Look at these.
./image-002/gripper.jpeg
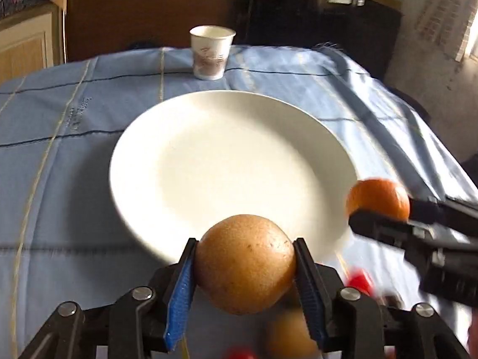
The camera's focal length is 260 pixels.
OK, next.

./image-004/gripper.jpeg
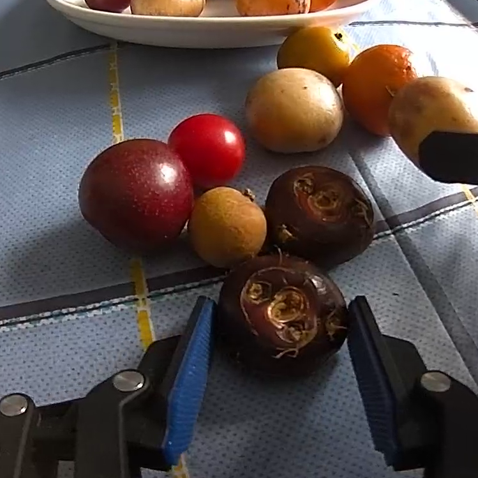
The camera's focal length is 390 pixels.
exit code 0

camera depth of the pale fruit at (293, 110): 0.160 m.
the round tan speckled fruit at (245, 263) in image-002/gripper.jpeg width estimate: 0.041 m.
